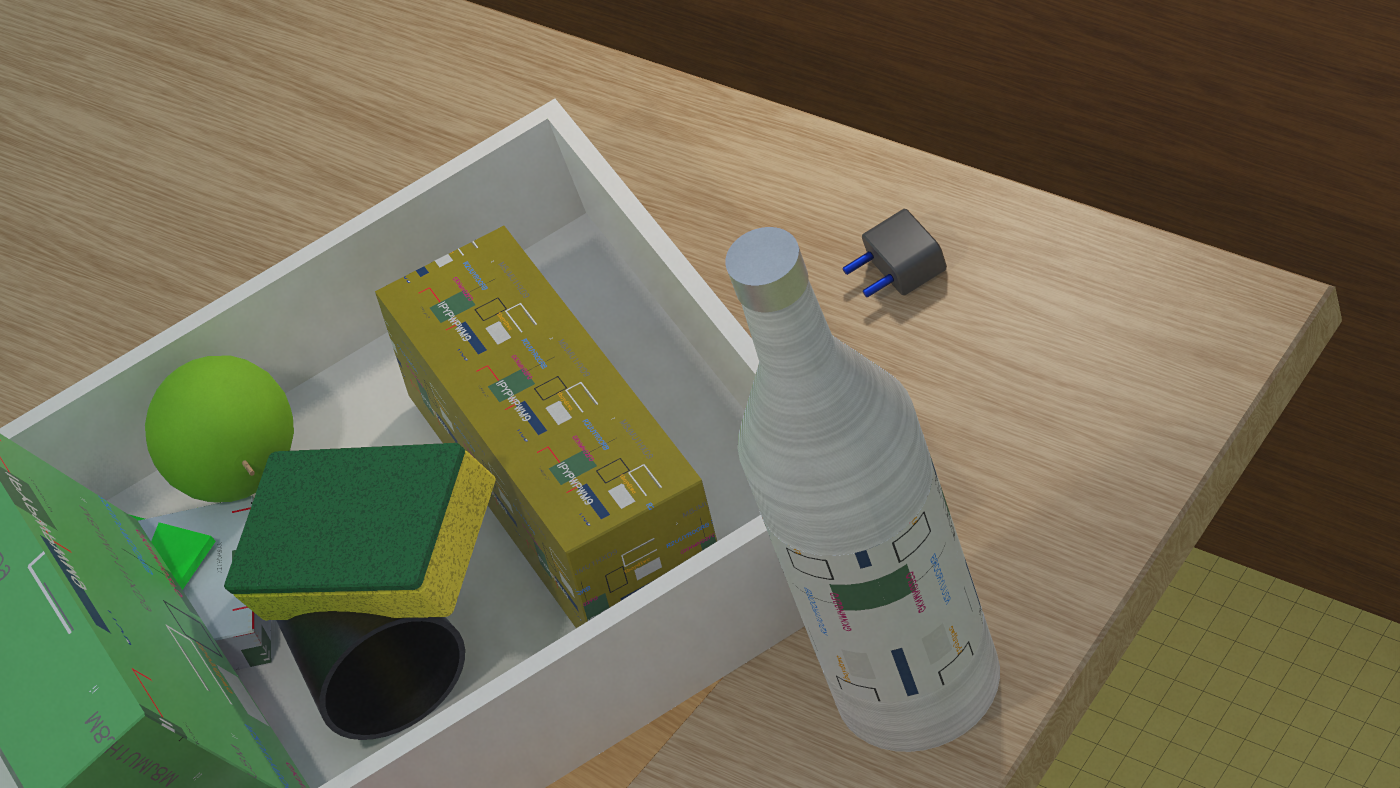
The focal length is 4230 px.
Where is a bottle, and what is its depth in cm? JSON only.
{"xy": [857, 516], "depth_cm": 174.7}
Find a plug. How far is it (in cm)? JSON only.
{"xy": [900, 254], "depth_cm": 203.5}
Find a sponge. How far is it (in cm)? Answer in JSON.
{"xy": [361, 531], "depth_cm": 189.9}
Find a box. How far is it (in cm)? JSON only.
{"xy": [545, 425], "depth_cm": 194.0}
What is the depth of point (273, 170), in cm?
220.5
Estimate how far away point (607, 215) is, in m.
2.070
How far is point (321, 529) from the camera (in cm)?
191.3
